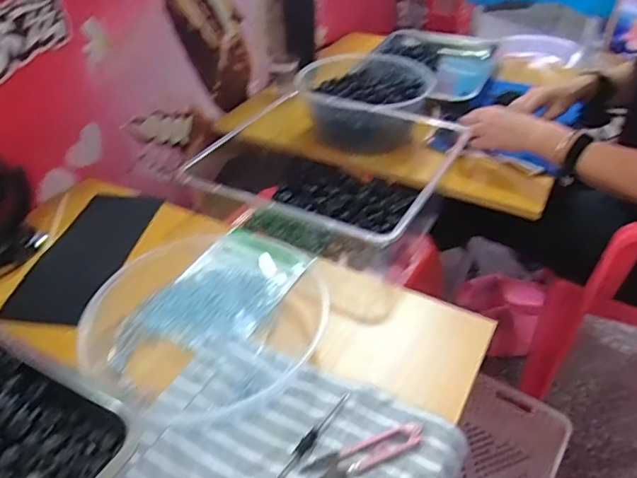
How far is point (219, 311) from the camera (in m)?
0.52
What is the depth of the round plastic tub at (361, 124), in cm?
91.4
